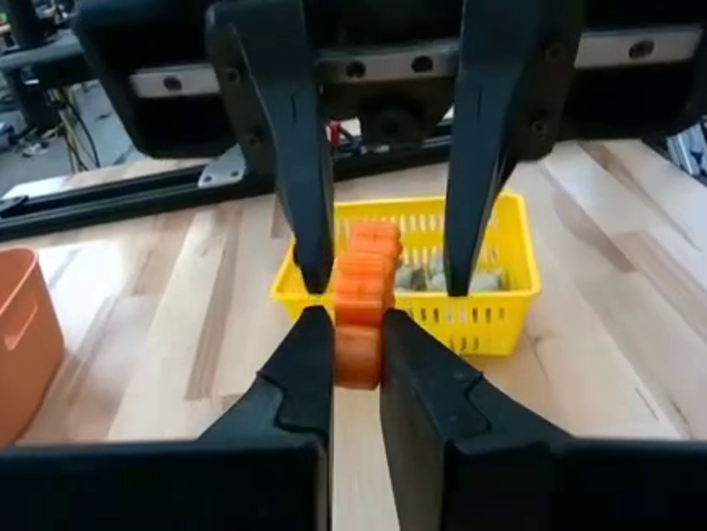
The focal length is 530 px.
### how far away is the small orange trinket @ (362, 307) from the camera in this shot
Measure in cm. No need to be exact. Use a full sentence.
In camera coordinates, the small orange trinket @ (362, 307) has a depth of 10 cm.

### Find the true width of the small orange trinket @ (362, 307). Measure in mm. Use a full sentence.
The breadth of the small orange trinket @ (362, 307) is about 12 mm.

